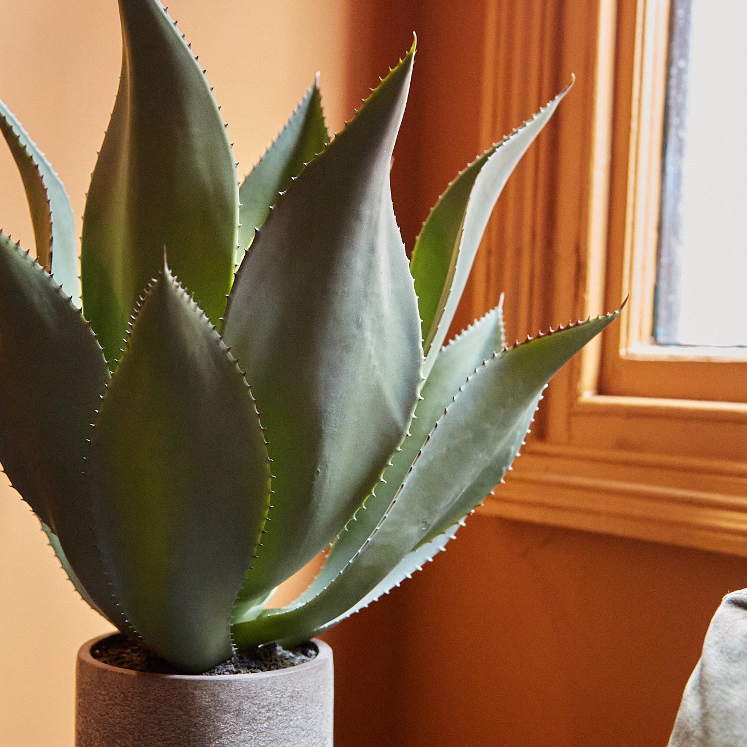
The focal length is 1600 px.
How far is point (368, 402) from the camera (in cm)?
107.6
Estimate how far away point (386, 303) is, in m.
1.072
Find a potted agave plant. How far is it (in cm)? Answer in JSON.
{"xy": [234, 438], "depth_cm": 102.2}
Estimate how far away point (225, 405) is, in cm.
101.3
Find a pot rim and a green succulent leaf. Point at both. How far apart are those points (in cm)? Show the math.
Pot rim: at (202, 675), depth ≈ 109.7 cm
Green succulent leaf: at (331, 335), depth ≈ 104.9 cm
Difference in the image plane ≈ 24.7 cm
Depth difference = 109.7 − 104.9 = 4.8 cm
Straight-line distance = √(difference in the image plane² + depth difference²) = √(24.7² + 4.8²) = 25.2 cm
